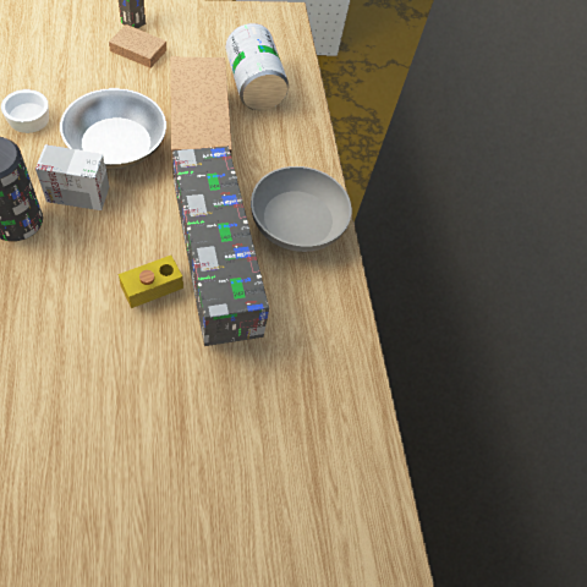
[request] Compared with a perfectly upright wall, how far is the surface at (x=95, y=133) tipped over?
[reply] 90°
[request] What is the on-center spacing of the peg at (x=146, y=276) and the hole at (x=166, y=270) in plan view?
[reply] 0.025 m
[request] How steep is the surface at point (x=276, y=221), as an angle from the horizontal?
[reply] 0°
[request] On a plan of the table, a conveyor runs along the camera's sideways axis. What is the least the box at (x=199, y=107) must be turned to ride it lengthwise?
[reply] 84°
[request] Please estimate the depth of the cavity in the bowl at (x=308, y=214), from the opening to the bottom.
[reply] 0.029 m
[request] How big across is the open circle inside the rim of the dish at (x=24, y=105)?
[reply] 0.053 m
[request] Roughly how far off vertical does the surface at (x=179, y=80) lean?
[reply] 90°
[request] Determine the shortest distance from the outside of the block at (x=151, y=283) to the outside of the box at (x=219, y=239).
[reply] 0.012 m
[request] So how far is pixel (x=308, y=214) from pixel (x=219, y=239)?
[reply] 0.164 m
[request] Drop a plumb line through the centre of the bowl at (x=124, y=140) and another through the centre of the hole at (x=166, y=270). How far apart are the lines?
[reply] 0.235 m
